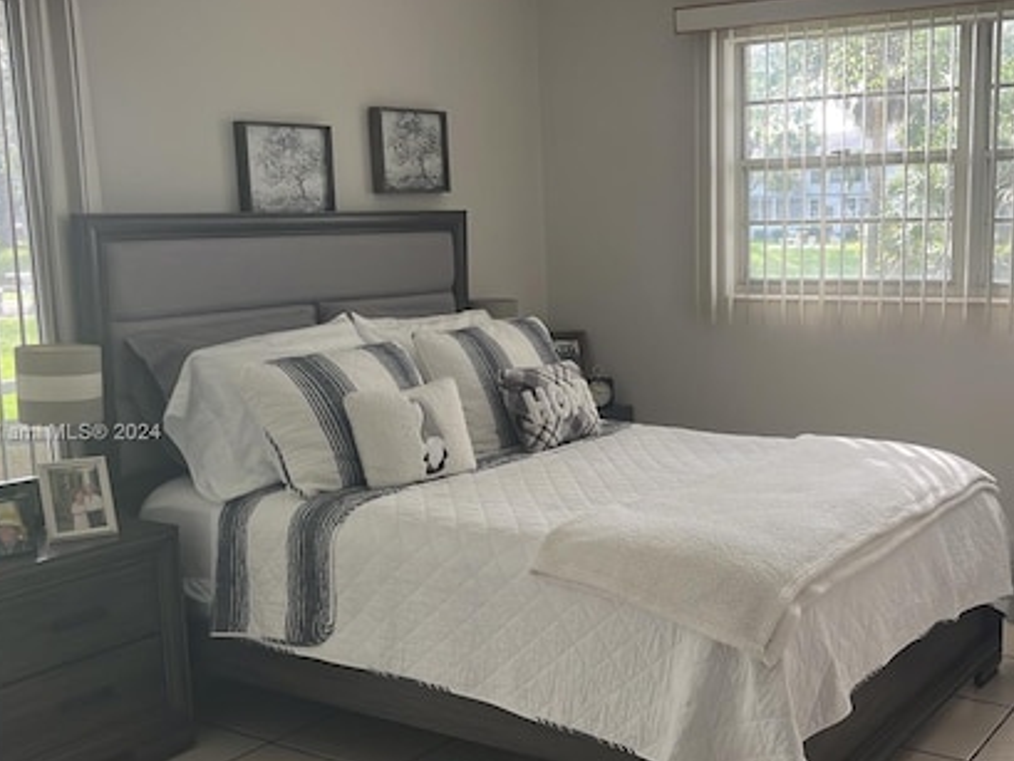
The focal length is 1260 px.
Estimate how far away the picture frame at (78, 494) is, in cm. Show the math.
Edge pixels: (70, 458), (82, 538)
Real size ≈ 20.8 cm
Apparent size = √((82 - 70)² + (538 - 458)²) = 81 px
Depth = focal length · real size / apparent size = 1260 · 20.8 / 81 = 323.6 cm
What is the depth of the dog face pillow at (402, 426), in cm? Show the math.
Edge pixels: (354, 443), (466, 420)
Real size ≈ 31.4 cm
Apparent size = √((466 - 354)² + (443 - 420)²) = 114 px
Depth = focal length · real size / apparent size = 1260 · 31.4 / 114 = 347.1 cm
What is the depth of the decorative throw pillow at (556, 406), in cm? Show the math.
Edge pixels: (508, 415), (591, 389)
Real size ≈ 27.8 cm
Apparent size = √((591 - 508)² + (415 - 389)²) = 87 px
Depth = focal length · real size / apparent size = 1260 · 27.8 / 87 = 402.6 cm
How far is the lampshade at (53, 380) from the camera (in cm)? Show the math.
Edge pixels: (15, 384), (102, 384)
Real size ≈ 22.2 cm
Apparent size = 102 - 15 = 87 px
Depth = focal length · real size / apparent size = 1260 · 22.2 / 87 = 321.5 cm
